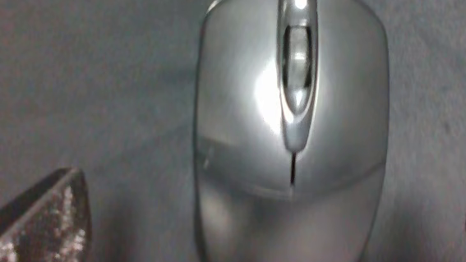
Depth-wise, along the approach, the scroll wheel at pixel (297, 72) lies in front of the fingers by 3.0 centimetres.
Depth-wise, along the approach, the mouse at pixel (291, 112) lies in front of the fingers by 2.5 centimetres.
